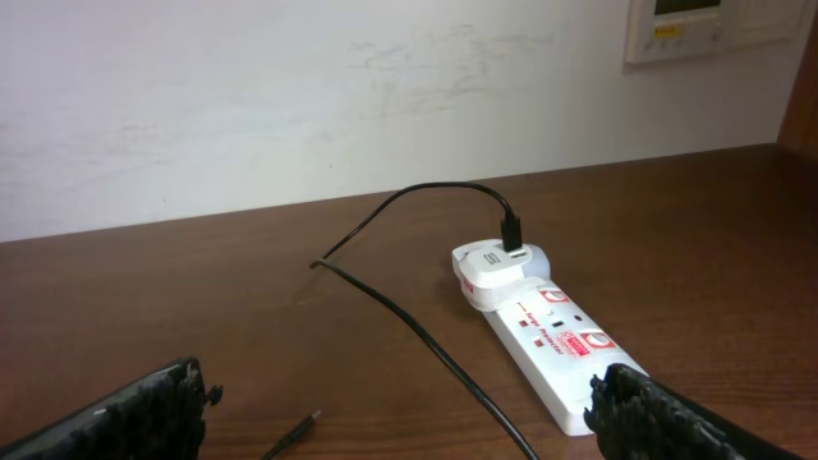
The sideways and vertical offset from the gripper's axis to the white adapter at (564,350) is 11 centimeters right and 12 centimeters down.
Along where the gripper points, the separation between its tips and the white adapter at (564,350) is 15 centimeters.
